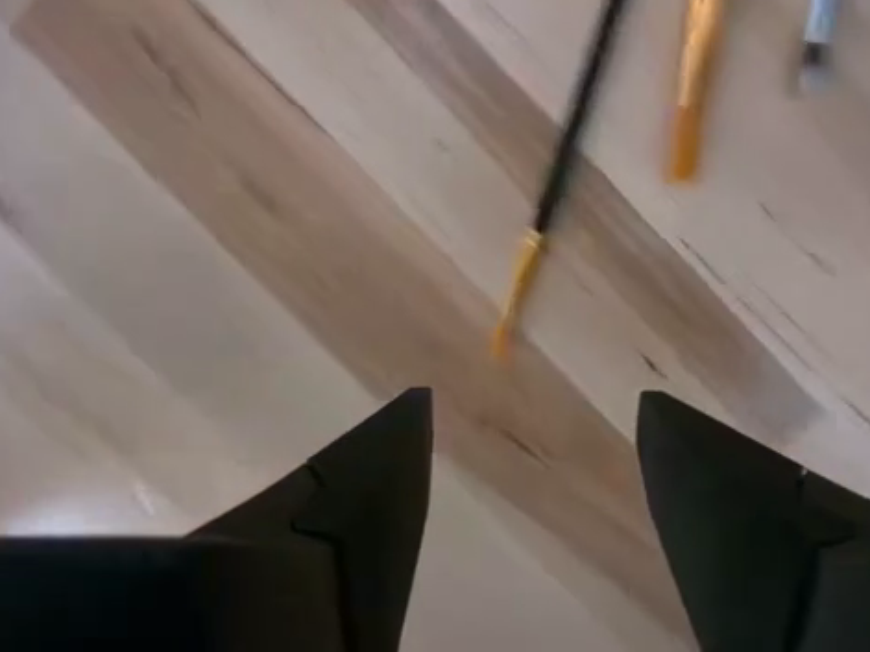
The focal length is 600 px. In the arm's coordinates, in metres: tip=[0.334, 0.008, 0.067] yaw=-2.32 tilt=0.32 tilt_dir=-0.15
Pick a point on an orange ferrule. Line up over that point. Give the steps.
Orange ferrule: at (525, 270)
Where the gripper would land: (562, 377)
Error right in the image ≈ -0.010 m
Error up in the image ≈ 0.029 m
Image right, in the arm's axes = (cos(yaw), sin(yaw)) = (cos(-2.32), sin(-2.32)) = (-0.681, -0.732)
Image up, in the arm's axes = (-sin(yaw), cos(yaw)) = (0.732, -0.681)
Move = error right × image right + error up × image up = -0.010 × (-0.681, -0.732) + 0.029 × (0.732, -0.681) = (0.028, -0.012) m
New position = tip + move = (0.334, 0.008) + (0.028, -0.012) = (0.362, -0.004) m
Length of the move = √(0.028² + (-0.012)²) = 0.030 m
Already lined up (within 0.02 m)? 0.030 ≥ 0.02, so no
